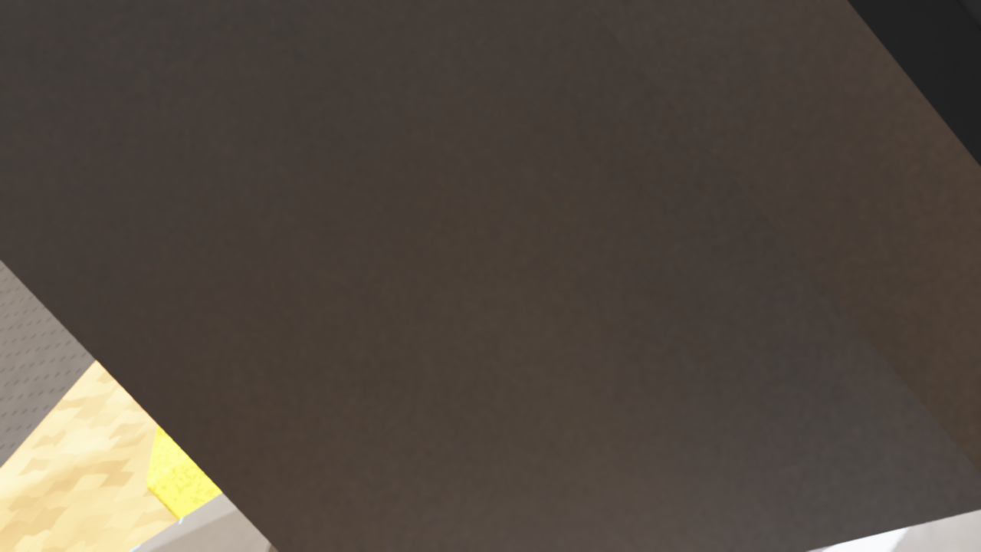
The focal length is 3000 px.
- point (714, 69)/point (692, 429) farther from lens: point (692, 429)
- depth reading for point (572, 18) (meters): 0.652
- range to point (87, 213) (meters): 0.787
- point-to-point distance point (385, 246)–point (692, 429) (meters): 0.087
